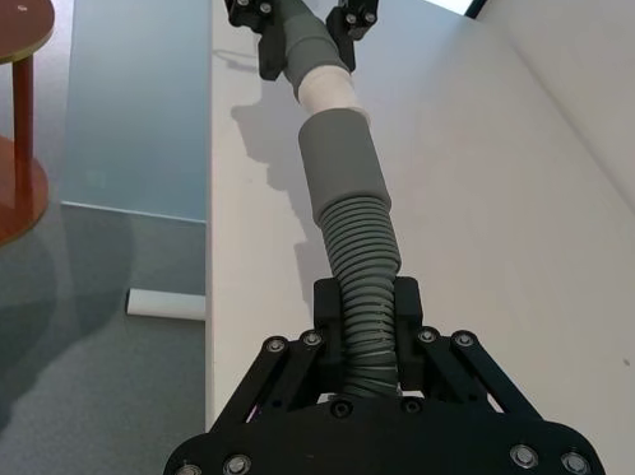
- How far from pixel (x=185, y=275) is pixel (x=332, y=307)? Give it in centimetres. Number only.
= 110.4
- How far from pixel (x=161, y=321) is pixel (x=167, y=338)? Give it in centimetres. Number only.
= 4.4
- How far from pixel (x=378, y=420) is pixel (x=282, y=317)? Give it in centimetres. Number only.
= 17.1
- Which one is deeper in the image, pixel (x=167, y=338) or pixel (x=282, y=317)?
= pixel (x=167, y=338)
